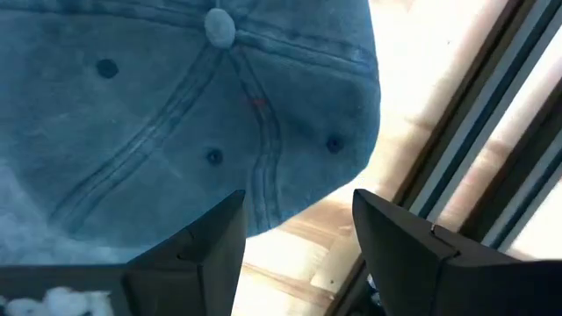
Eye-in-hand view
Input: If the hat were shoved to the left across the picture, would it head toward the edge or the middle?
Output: the edge
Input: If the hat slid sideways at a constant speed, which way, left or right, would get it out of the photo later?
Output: right
